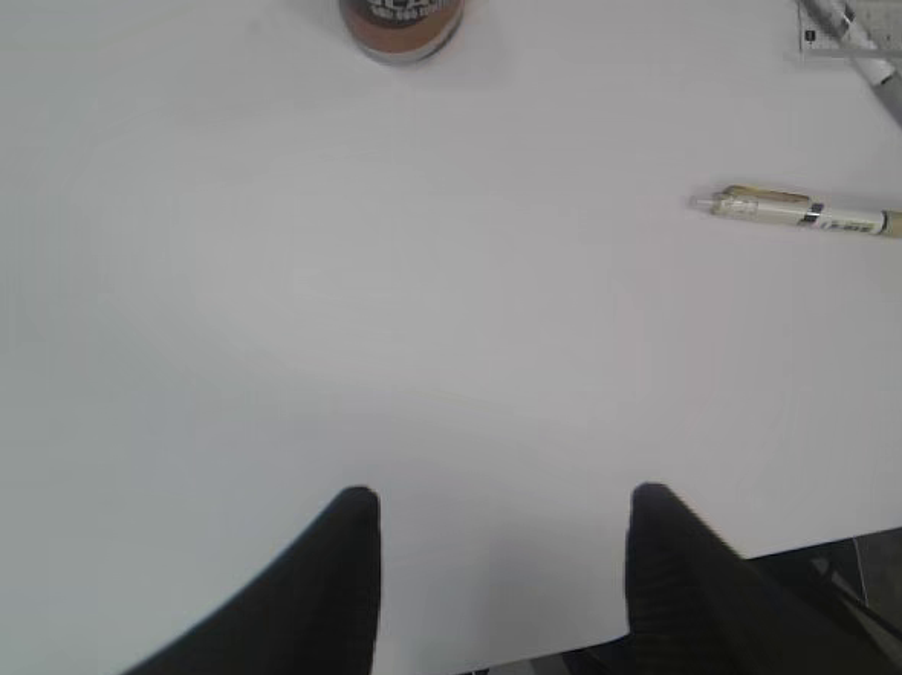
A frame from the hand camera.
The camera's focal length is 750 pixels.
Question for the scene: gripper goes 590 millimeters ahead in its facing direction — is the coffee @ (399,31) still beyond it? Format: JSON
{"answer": false}
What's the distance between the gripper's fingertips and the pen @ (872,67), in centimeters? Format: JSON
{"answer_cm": 35.8}
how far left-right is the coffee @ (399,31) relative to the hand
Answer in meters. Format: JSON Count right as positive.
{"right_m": -0.042}
